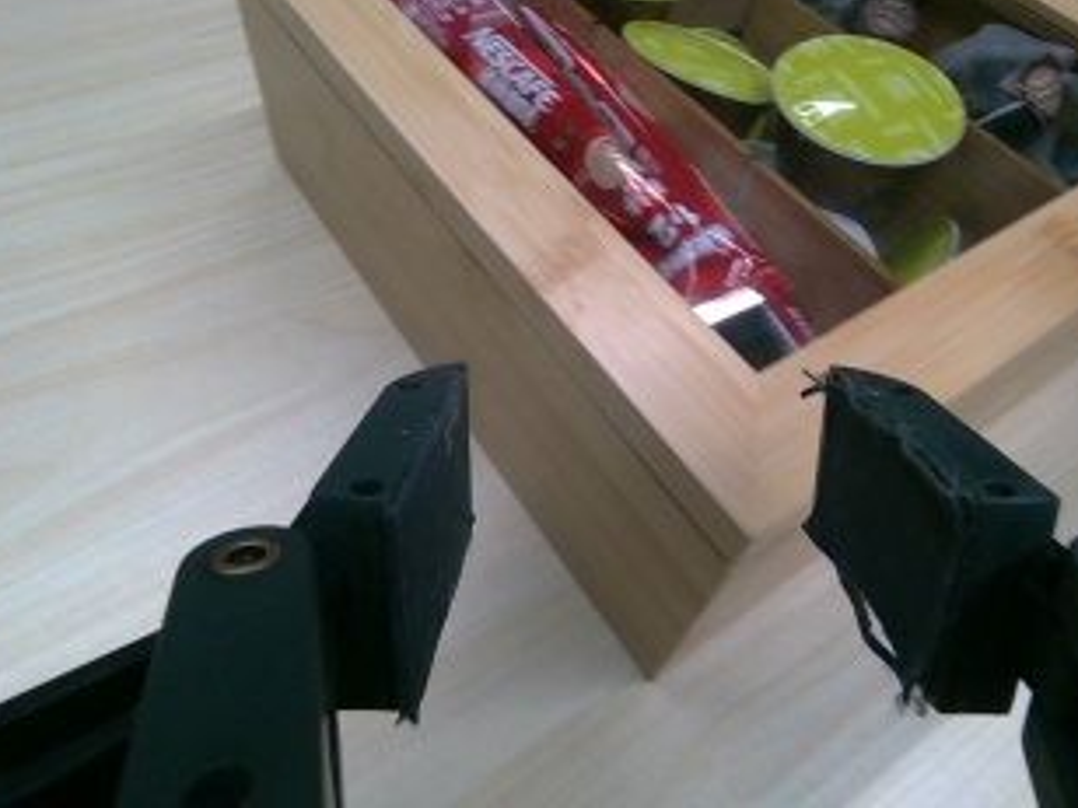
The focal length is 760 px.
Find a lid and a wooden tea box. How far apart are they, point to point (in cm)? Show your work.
Lid: pixel (869, 99), depth ≈ 20.7 cm
Wooden tea box: pixel (649, 438), depth ≈ 13.3 cm
Difference in the image plane ≈ 11.0 cm
Depth difference = 20.7 - 13.3 = 7.4 cm
Total distance = sqrt(difference in the image plane^2 + depth difference^2) = sqrt(11.0^2 + 7.4^2) = 13.3 cm
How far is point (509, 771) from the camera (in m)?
0.176
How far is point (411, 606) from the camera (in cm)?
7.7
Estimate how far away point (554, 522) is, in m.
0.198
